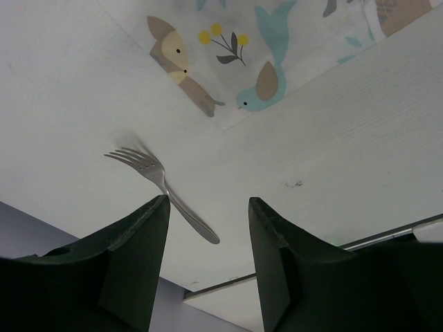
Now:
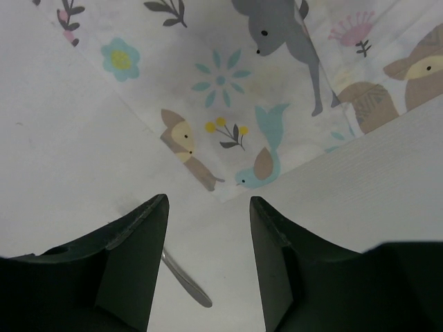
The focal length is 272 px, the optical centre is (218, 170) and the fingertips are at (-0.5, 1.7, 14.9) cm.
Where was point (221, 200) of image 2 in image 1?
[222, 127]
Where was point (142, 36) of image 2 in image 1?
out of view
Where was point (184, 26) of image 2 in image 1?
out of view
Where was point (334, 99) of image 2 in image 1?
out of view
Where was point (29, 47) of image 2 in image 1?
out of view
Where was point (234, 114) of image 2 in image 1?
[231, 18]
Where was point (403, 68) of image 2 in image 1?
out of view
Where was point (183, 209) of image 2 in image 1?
[182, 140]
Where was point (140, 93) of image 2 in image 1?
out of view
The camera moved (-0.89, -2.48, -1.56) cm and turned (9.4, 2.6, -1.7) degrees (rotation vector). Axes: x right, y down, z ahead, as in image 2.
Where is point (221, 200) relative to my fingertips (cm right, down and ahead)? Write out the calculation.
Match in image 1: (222, 127)
Lens distortion: small
Corrected for the turn = (222, 127) rotated by (-9.4, -2.6, 1.7) degrees = (210, 172)
Shift in y = 172 - 200 = -28 px
Pixels from centre = 172 - 170 = 2 px
Depth = (focal length * move down - pixels from centre * move ahead) / shift = (272 * (-2.48) - 2 * (-1.56)) / (-28) = (-674.56 - (-3.12)) / (-28) = -671.44 / (-28) = 24.0 cm
Right of the camera = (x - centre x) * depth / focal length = (221 - 218) * 24.0 / 272 = 0.3 cm
Down from the camera = (y - centre y) * depth / focal length = (200 - 170) * 24.0 / 272 = 2.6 cm
From the fingertips = (right, down, depth) - fingertips = (0.3, 2.6, 24.0) - (-0.5, 1.7, 14.9) = (0.8, 0.9, 9.1) cm
If I closed now, would that point be between the fingertips? no
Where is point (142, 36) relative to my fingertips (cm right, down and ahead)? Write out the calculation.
Match in image 1: out of view, so can't triangulate
Depth: about 16.7 cm
Right of the camera: about -4.8 cm
Down from the camera: about -8.3 cm
From the fingertips = (right, down, depth) - fingertips = (-4.8, -8.3, 16.7) - (-0.5, 1.7, 14.9) = (-4.3, -10.0, 1.8) cm
If I closed now, would that point be between the fingertips? no
